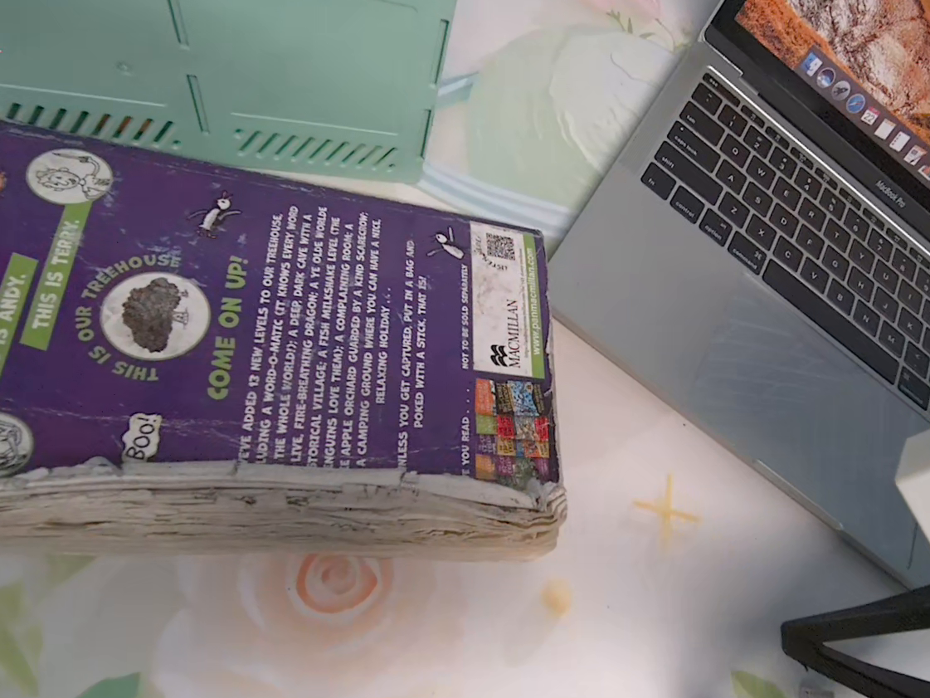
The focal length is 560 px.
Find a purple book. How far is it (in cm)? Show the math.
Location: (194, 356)
Edges: (175, 549), (181, 158)
Apparent size = √((181 − 175)² + (549 − 158)²) = 391 px
True size ≈ 12.9 cm
Distance = focal length × true size ÷ apparent size = 560 × 12.9 ÷ 391 = 18.5 cm
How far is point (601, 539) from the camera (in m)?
0.233
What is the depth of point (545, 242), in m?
0.266
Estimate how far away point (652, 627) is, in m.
0.230
